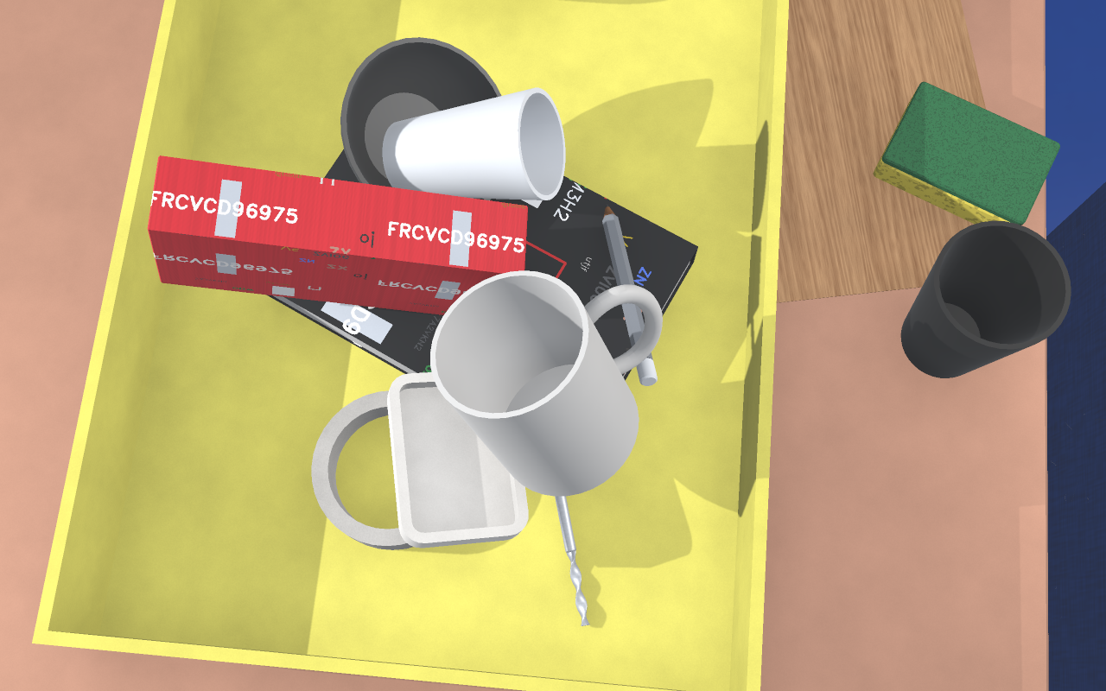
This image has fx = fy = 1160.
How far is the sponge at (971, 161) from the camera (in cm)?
73.1
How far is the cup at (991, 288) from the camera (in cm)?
71.1
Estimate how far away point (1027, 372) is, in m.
0.747
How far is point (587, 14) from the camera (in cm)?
82.0
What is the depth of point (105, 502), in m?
0.703
